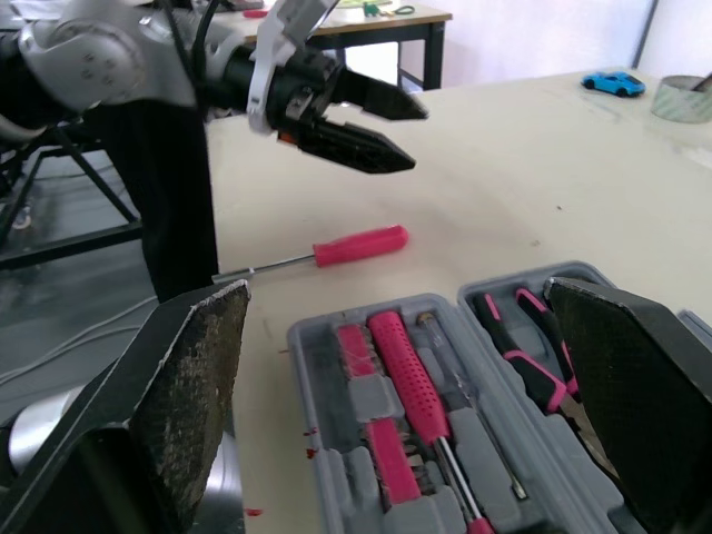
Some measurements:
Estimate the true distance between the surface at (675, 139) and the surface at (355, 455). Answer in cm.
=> Looks like 61.4cm.
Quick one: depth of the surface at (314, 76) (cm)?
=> Looks like 29.5cm.
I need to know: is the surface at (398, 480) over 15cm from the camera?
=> yes
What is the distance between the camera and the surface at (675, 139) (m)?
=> Close to 0.570m.
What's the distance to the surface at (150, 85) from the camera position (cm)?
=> The camera is 30.0cm from the surface at (150, 85).
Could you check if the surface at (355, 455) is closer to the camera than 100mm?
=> no
